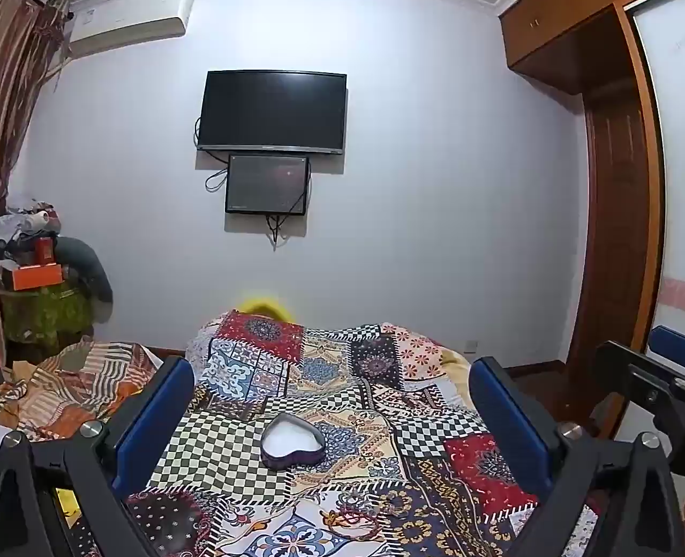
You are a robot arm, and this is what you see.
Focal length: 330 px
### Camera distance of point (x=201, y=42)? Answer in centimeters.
It's roughly 137.9 cm from the lens.

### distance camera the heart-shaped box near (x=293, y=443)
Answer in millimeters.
Close to 472 mm.

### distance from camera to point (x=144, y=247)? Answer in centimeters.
Estimated at 154.0 cm.

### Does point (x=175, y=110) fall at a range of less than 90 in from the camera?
Yes.

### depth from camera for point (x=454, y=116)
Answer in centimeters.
Close to 165.0 cm.

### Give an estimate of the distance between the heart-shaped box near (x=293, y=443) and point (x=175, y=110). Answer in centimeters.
~171.4 cm

